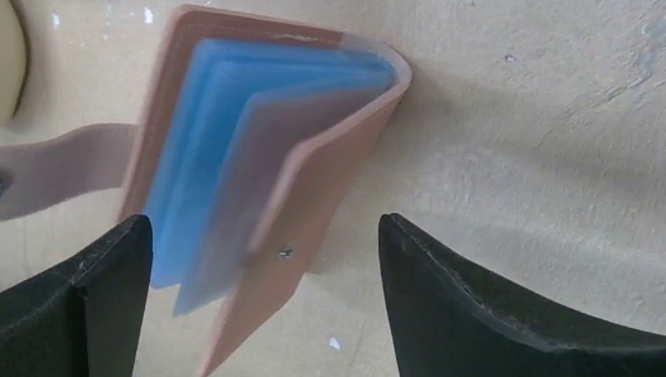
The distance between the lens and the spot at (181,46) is 5.4 inches.
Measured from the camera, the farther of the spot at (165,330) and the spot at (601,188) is the spot at (165,330).
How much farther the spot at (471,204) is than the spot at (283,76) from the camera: 1.6 inches.
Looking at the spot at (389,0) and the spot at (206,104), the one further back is the spot at (389,0).
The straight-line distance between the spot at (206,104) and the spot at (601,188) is 4.5 inches.
